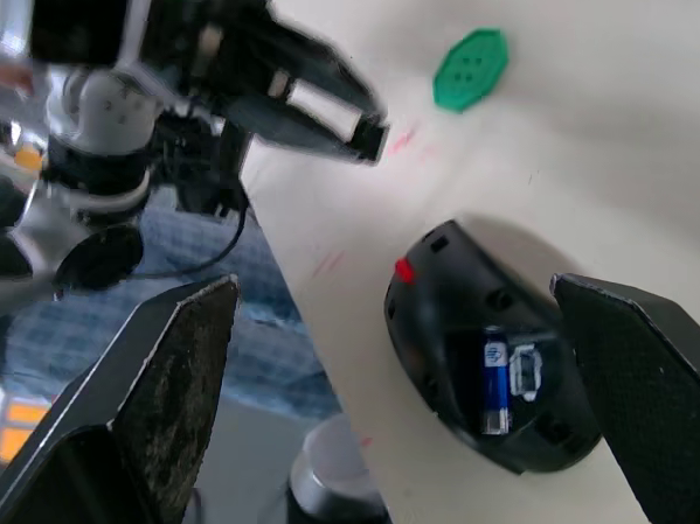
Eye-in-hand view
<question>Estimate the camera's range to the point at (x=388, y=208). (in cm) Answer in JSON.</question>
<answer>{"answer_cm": 26.3}</answer>
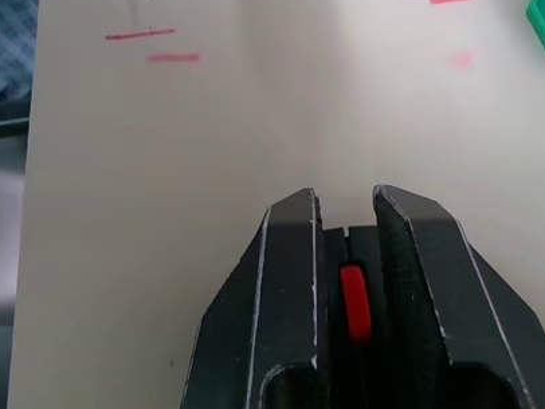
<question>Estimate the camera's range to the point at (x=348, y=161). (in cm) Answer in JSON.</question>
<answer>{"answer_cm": 14.0}</answer>
